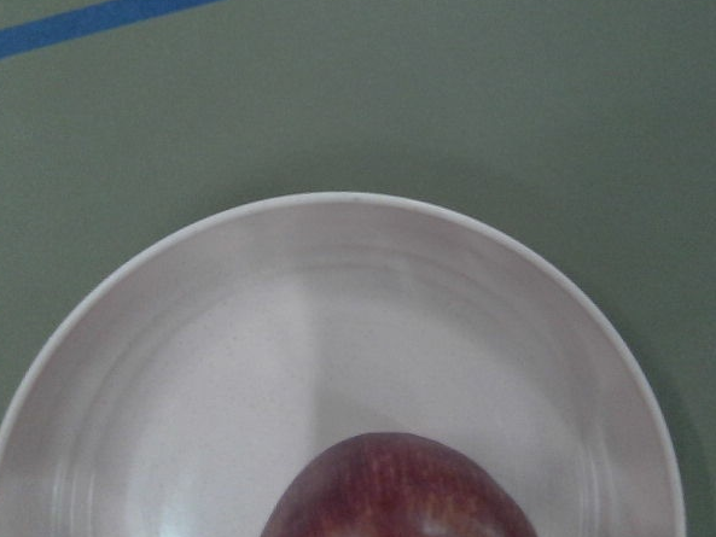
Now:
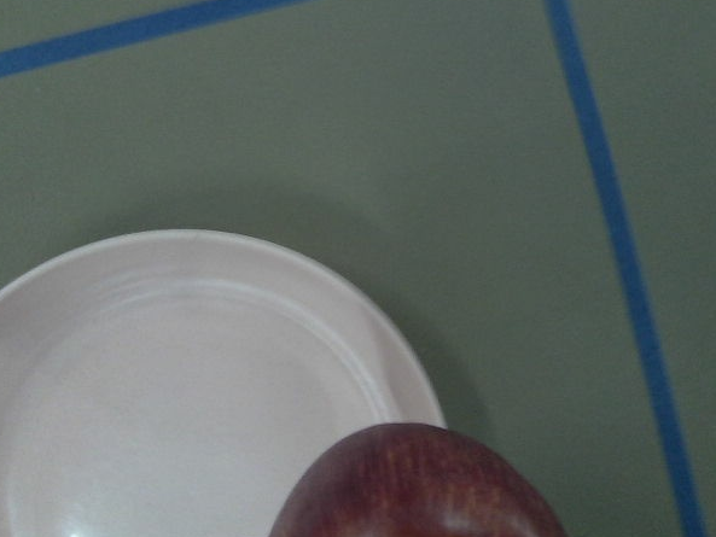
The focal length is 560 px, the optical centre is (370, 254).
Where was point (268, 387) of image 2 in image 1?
[405, 387]
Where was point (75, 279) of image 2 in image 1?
[193, 257]
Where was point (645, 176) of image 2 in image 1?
out of view
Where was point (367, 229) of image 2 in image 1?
[511, 205]
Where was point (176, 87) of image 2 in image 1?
[294, 45]
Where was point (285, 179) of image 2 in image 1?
[417, 147]
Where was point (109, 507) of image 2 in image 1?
[221, 527]
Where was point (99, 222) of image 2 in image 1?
[208, 197]
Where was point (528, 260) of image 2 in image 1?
[697, 240]
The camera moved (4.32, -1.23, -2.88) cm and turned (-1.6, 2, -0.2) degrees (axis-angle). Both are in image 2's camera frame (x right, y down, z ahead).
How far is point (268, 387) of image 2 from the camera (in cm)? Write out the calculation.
In image 1: (405, 387)
Lens distortion: small
Corrected for the turn = (405, 387) rotated by (1.6, -2, 0.2) degrees = (385, 370)
Shift in x = 385 − 268 = 117 px
Pixels from centre = 385 − 370 = 15 px
Depth = (focal length × move right − pixels from centre × move ahead) / shift = (560 × 4.32 − 15 × (-2.88)) / 117 = (2419.2 − (-43.2)) / 117 = 2462.4 / 117 = 21.0 cm
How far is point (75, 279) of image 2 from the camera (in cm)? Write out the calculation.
In image 1: (193, 257)
Lens distortion: small
Corrected for the turn = (193, 257) rotated by (1.6, -2, 0.2) degrees = (171, 241)
Shift in x = 171 − 75 = 96 px
Pixels from centre = 171 − 370 = -199 px
Depth = (focal length × move right − pixels from centre × move ahead) / shift = (560 × 4.32 − (-199) × (-2.88)) / 96 = (2419.2 − 573.12) / 96 = 1846.08 / 96 = 19.2 cm
